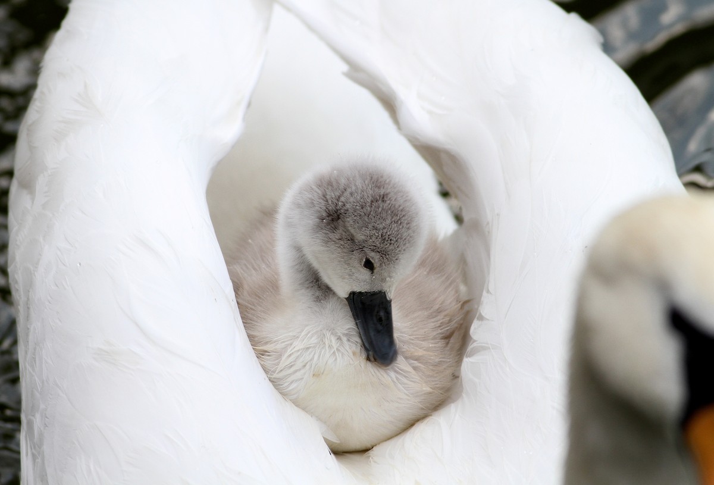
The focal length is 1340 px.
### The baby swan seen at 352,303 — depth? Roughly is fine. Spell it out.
four hundred twenty-four millimetres

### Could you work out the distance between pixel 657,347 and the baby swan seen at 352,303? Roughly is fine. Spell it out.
one hundred sixty-three millimetres

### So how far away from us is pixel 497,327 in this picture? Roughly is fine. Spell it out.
four hundred thirteen millimetres

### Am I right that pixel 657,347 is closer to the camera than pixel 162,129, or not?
yes

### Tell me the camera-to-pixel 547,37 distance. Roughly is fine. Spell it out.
four hundred sixty-four millimetres

